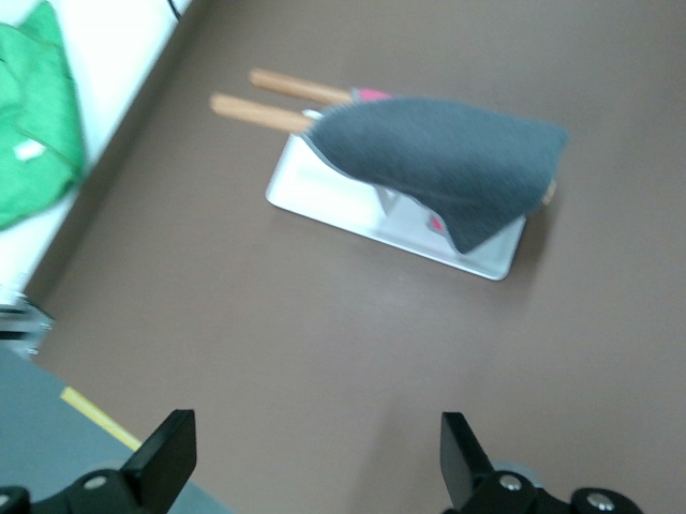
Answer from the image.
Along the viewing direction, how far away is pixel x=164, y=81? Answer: 477mm
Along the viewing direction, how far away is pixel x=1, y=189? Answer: 518mm
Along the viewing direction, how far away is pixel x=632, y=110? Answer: 353mm
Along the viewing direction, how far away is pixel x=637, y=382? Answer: 320mm
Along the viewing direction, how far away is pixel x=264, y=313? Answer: 399mm
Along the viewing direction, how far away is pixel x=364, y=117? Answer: 254mm
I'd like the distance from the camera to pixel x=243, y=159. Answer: 435mm
